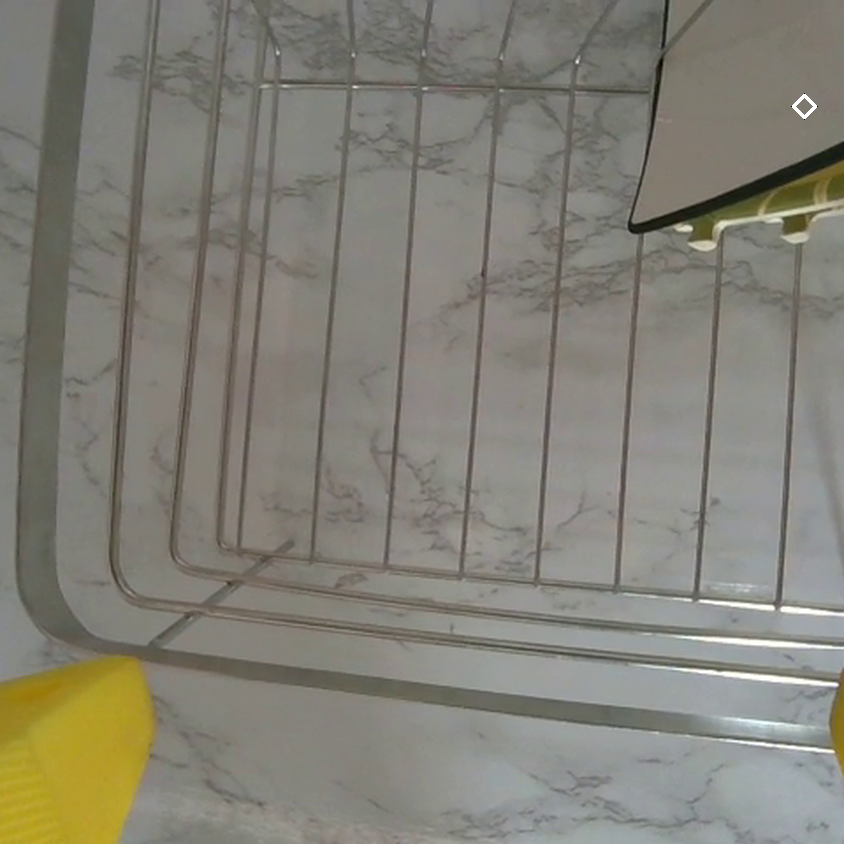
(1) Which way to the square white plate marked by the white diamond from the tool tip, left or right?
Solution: Right for the square white plate marked by the white diamond.
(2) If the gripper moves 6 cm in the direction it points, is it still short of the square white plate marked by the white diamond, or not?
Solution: Yes
